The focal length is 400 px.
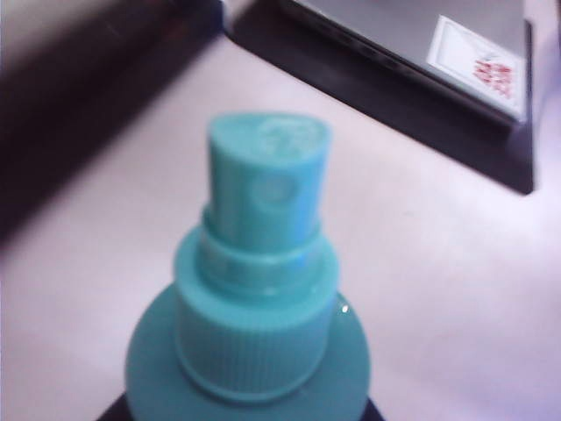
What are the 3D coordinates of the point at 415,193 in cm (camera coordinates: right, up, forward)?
(8.8, 1.3, 27.6)

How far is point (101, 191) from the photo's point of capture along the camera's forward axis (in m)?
0.210

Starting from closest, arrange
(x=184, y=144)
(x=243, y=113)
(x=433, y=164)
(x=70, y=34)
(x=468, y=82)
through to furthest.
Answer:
(x=70, y=34)
(x=184, y=144)
(x=243, y=113)
(x=433, y=164)
(x=468, y=82)

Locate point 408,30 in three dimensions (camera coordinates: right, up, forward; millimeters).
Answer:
(103, 156, 345)

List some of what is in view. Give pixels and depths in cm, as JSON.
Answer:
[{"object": "sprayer", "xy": [250, 351], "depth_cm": 7.0}]

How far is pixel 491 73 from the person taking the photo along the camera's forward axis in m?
0.348

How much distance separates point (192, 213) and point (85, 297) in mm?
66

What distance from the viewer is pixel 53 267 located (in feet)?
0.606

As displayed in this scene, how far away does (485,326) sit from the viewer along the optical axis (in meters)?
0.235

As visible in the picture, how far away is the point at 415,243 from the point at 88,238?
18.8cm

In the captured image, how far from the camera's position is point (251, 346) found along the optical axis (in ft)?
0.227

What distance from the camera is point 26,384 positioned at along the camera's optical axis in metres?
0.159

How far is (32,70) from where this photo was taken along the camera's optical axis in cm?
17.9

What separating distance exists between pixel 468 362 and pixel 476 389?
1.4 cm

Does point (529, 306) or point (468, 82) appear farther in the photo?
point (468, 82)

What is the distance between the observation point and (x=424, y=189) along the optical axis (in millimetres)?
282

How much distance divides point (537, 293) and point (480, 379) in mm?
82

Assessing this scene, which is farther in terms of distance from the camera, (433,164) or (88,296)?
(433,164)
